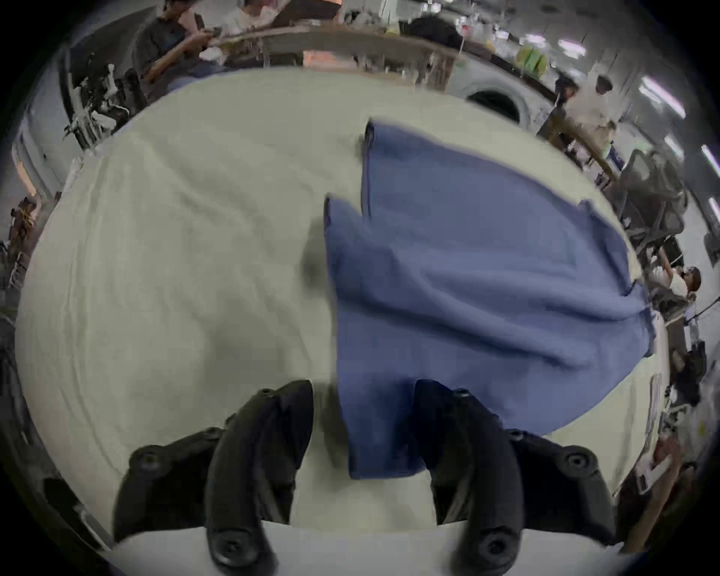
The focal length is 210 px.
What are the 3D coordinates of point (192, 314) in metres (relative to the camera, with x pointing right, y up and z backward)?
(-0.101, -0.016, -0.102)

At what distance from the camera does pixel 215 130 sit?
181 mm

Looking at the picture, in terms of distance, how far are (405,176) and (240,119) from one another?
0.234 metres

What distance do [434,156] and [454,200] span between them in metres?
0.070

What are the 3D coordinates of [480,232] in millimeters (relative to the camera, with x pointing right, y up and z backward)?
(116, 54, -181)

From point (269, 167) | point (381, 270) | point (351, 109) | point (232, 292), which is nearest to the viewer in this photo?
point (232, 292)

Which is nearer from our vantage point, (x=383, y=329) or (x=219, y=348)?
(x=219, y=348)

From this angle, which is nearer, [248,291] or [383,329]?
[248,291]

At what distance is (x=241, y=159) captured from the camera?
0.520 feet

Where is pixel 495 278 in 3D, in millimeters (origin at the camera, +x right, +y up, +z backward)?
(114, 8, -157)

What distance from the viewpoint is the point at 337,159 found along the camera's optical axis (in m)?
0.172

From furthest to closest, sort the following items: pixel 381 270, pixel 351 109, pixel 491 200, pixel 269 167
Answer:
pixel 351 109, pixel 491 200, pixel 269 167, pixel 381 270

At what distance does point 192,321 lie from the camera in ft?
0.331

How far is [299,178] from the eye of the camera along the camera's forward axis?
155 millimetres

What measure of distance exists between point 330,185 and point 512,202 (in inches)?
8.75

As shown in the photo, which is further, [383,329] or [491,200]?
[491,200]

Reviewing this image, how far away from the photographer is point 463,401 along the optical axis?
8.4cm

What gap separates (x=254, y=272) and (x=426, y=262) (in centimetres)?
11.8

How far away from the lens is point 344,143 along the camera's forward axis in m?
0.187

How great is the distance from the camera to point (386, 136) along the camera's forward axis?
0.176m

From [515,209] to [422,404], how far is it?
245 mm

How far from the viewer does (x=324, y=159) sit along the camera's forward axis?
17.0cm

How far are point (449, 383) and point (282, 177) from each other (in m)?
0.203
